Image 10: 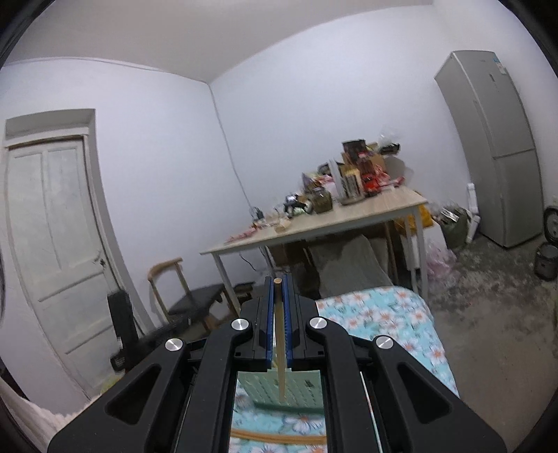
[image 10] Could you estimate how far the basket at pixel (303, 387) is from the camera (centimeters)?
28.2 cm
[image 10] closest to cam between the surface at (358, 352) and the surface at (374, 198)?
The surface at (358, 352)
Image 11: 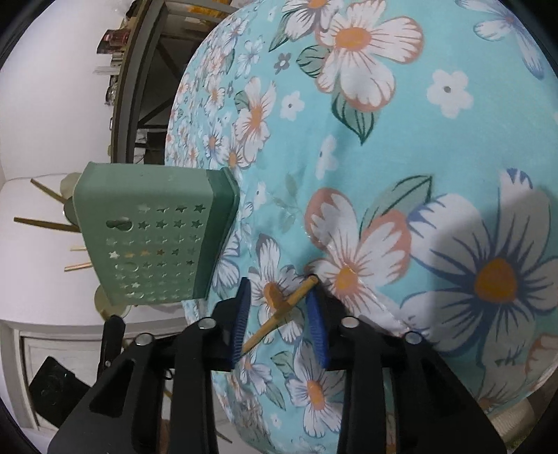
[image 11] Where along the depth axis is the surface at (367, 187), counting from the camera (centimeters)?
7.4 cm
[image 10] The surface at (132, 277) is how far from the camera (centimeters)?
121.5 cm
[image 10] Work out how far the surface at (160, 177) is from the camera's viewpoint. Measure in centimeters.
159.8 cm
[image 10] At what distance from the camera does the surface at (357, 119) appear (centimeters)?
180.0 cm
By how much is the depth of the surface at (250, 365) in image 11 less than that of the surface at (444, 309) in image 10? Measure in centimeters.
75.1 cm
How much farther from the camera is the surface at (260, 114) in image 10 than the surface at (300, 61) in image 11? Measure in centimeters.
211.5 cm
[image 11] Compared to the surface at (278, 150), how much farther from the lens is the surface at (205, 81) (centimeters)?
11.7 cm
